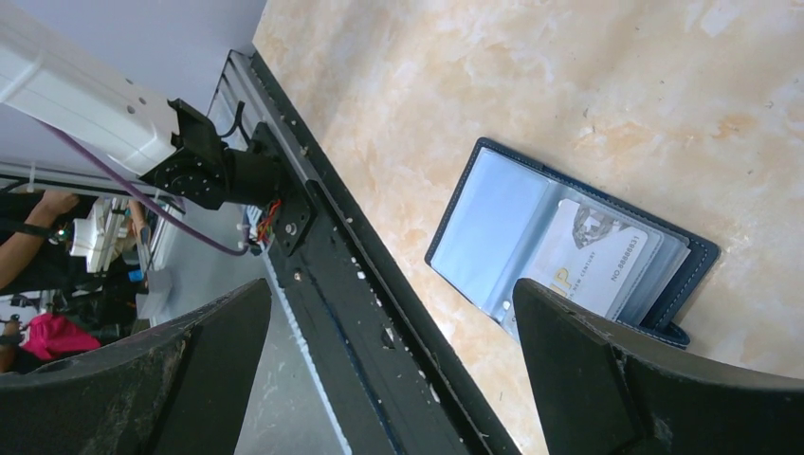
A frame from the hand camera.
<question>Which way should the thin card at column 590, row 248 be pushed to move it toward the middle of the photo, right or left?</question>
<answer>left</answer>
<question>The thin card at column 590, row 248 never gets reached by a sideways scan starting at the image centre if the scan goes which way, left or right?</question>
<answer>left</answer>
